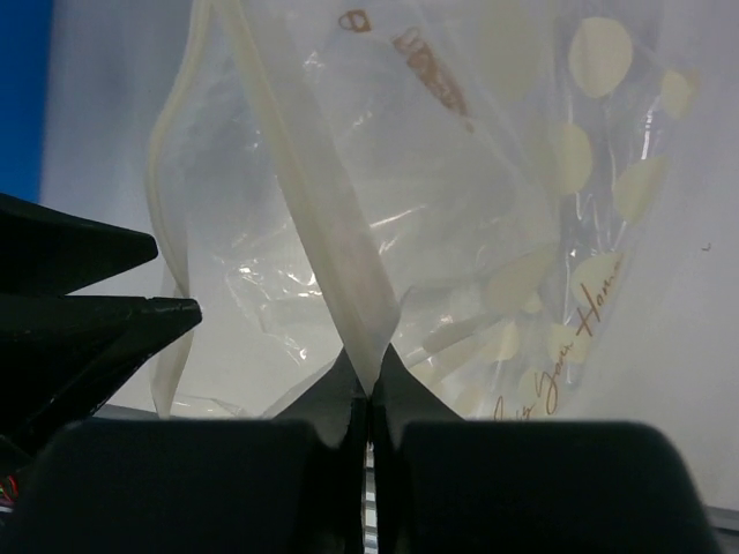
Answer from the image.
Q1. Please tell me the depth of the point at 295,94 as seen from the camera. Use m. Round it. Number only.
A1. 0.27

Q2. Need the farther of the point at 415,89 and the point at 262,209 from the camera.
A2. point at 262,209

Q3. Please tell me the depth of the point at 535,129 as seen from the camera. Use m. Round it. Number only.
A3. 0.25

Q4. Quick one: depth of the point at 671,242 (m)? Round it. Number only.
A4. 0.26

Q5. What's the distance between the point at 535,129 and the point at 295,94 (m)? Round it. Number only.
A5. 0.14

Q6. In this picture, how far from the camera is the point at 674,87 (m)? Round it. Number only.
A6. 0.24

Q7. From the camera, how far is the point at 452,256 (m)? Round it. Number only.
A7. 0.29

